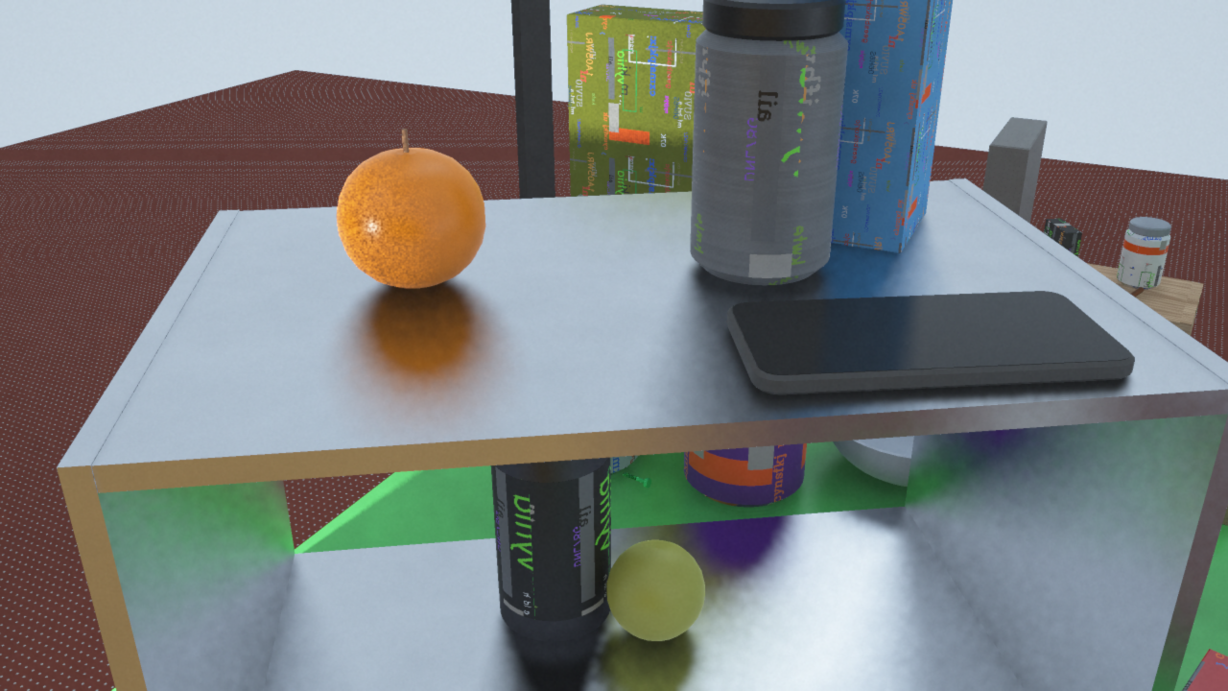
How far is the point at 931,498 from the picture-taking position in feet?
2.300

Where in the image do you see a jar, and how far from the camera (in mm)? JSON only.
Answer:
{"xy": [767, 137], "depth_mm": 465}

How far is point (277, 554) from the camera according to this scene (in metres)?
0.649

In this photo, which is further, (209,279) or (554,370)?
(209,279)

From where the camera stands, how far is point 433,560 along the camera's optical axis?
0.694 meters

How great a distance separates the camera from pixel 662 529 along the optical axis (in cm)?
72.4

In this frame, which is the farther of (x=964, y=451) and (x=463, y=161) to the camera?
(x=463, y=161)

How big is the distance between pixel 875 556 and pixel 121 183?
4.431 metres

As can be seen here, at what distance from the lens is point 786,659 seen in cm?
61.1

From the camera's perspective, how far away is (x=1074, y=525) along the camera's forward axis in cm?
52.7

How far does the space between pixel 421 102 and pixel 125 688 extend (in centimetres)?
559.9

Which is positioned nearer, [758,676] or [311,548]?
[758,676]

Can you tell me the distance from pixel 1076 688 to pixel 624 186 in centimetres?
49.0

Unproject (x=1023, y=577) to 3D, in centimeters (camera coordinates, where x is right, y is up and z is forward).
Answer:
(22.0, -12.5, 58.2)

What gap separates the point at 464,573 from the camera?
0.682 m

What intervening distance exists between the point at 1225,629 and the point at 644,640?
13.78 inches

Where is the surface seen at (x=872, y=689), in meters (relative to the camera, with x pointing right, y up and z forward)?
(0.141, -0.187, 0.589)

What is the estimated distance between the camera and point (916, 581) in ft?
2.210
